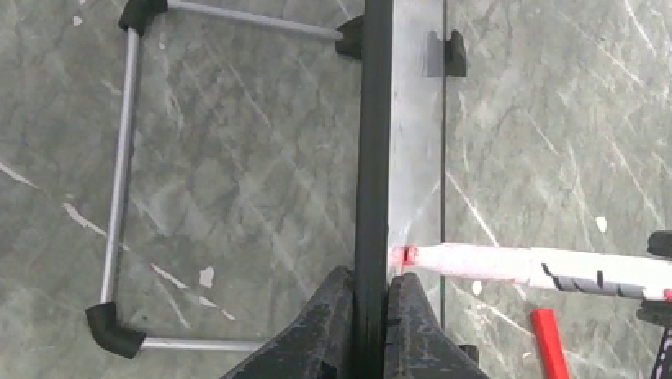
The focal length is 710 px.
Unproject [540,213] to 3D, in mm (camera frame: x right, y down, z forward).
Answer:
(118, 14, 397)

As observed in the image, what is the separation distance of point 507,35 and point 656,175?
0.460 ft

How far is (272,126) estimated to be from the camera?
1.102ft

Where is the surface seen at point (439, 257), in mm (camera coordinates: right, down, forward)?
(25, 16, 167)

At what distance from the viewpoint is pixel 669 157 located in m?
0.46

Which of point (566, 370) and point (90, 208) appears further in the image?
point (566, 370)

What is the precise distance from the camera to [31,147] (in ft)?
0.94

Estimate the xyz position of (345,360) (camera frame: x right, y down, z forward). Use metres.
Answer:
(0.002, 0.023, 0.095)

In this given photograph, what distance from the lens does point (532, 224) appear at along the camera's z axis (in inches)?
15.41

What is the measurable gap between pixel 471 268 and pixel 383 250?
0.151ft

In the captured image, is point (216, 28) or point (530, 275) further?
point (216, 28)

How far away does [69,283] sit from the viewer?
28.1 cm

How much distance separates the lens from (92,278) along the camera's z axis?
0.28 meters

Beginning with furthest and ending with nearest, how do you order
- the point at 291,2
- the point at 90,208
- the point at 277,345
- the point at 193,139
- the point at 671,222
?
the point at 671,222
the point at 291,2
the point at 193,139
the point at 90,208
the point at 277,345

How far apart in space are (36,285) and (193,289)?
0.06 metres

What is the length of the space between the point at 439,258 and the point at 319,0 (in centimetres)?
23.2

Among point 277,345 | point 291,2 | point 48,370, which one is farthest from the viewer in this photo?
point 291,2

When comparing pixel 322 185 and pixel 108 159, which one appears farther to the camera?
pixel 322 185

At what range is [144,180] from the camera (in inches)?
11.96

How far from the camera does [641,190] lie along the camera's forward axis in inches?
17.31

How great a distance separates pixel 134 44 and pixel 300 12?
86 mm

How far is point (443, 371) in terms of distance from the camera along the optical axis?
0.294ft

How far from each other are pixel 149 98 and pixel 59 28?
0.147ft
